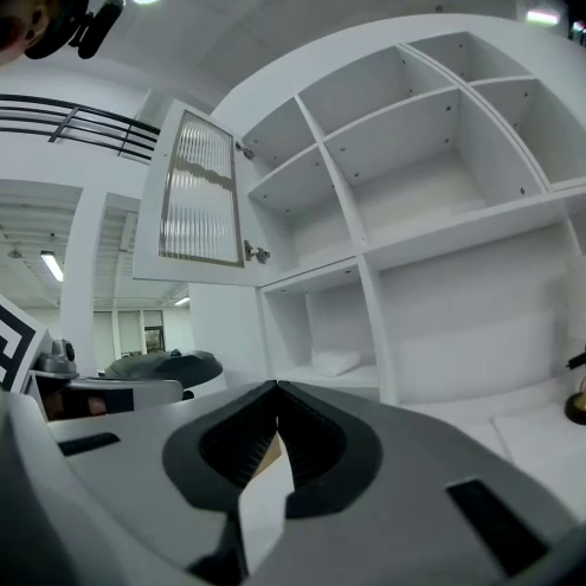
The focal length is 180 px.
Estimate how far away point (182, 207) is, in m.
0.356
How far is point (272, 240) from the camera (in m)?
0.589
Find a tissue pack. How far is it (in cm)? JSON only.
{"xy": [335, 364], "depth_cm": 38.1}
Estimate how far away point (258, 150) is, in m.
0.651
